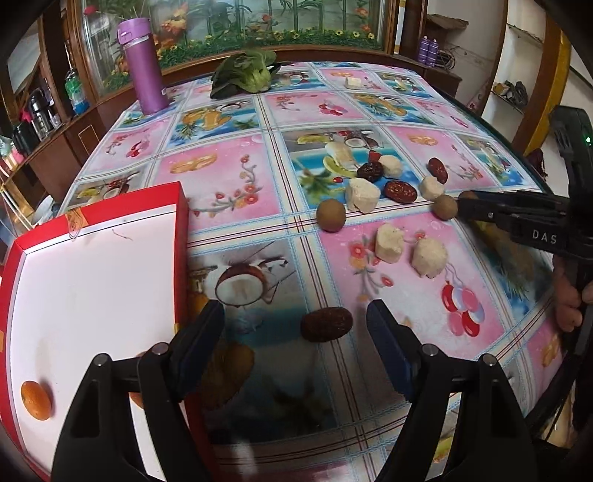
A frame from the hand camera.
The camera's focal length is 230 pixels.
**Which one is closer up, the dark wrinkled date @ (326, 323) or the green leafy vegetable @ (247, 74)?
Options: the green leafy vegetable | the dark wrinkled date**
the dark wrinkled date

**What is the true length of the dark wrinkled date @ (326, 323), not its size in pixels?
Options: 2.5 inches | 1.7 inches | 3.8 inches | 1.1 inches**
1.1 inches

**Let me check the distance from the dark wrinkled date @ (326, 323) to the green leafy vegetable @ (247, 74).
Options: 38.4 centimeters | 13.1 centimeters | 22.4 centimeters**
38.4 centimeters

